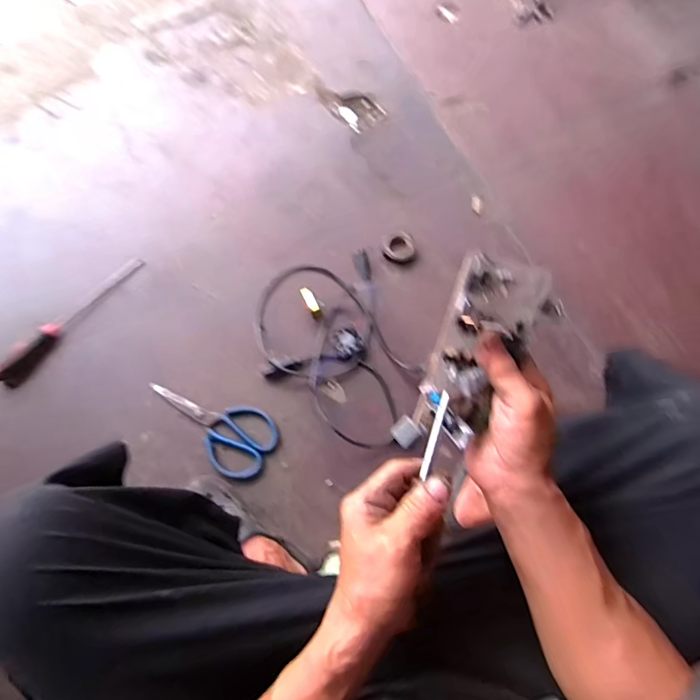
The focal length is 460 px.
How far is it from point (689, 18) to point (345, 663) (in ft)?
4.79

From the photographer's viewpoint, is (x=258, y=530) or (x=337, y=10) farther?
(x=337, y=10)

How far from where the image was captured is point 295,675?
30.4 centimetres

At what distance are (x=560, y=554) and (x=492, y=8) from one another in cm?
114.3

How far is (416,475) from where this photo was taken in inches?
13.43

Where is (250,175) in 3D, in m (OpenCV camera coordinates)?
(-0.196, -0.345, 0.909)

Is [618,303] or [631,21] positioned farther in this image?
[631,21]

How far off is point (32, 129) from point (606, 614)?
3.800ft

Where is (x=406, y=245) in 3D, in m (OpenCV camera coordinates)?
(0.105, -0.195, 0.861)

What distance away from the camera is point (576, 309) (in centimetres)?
89.7

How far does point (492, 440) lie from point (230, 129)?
85.0cm

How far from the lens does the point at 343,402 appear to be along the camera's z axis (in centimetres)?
77.5

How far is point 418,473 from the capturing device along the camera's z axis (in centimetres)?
34.2

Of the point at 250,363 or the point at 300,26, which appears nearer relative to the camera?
the point at 250,363

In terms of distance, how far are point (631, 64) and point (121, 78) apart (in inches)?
41.51

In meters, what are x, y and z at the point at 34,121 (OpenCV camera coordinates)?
(-0.619, -0.450, 0.905)

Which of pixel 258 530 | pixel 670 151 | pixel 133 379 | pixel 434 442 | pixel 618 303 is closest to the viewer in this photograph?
pixel 434 442

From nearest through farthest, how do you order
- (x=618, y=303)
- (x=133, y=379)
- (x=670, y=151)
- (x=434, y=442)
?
(x=434, y=442), (x=133, y=379), (x=618, y=303), (x=670, y=151)

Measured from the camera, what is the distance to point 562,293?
35.80 inches

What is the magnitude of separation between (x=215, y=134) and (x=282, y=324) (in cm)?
42.8

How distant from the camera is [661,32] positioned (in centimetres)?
100.1

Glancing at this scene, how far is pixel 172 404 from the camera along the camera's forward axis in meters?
0.76

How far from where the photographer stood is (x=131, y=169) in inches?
35.08
